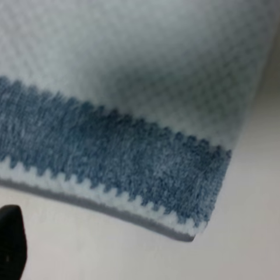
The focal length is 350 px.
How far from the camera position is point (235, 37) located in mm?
205

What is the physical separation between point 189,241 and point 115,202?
5.2cm

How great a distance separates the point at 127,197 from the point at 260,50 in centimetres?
11.6

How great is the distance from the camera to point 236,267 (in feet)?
0.745

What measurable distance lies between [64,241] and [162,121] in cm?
9.7

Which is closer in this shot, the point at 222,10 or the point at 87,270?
the point at 222,10

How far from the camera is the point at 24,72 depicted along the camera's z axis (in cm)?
20.8

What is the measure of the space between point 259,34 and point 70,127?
121mm

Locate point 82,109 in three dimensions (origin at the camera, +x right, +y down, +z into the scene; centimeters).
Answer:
(-3.3, -1.8, 20.7)

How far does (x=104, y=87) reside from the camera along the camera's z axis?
0.208m

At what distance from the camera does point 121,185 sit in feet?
0.701

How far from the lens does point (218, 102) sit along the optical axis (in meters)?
0.208

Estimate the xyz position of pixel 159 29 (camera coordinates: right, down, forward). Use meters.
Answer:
(0.011, -0.064, 0.205)

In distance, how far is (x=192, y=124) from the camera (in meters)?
0.209

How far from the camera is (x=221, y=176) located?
20.7cm

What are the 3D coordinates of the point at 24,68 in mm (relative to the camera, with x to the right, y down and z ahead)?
(-67, -41, 208)

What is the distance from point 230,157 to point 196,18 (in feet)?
0.271

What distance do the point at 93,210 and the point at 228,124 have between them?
0.320 feet

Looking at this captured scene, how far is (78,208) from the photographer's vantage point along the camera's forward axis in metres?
0.221
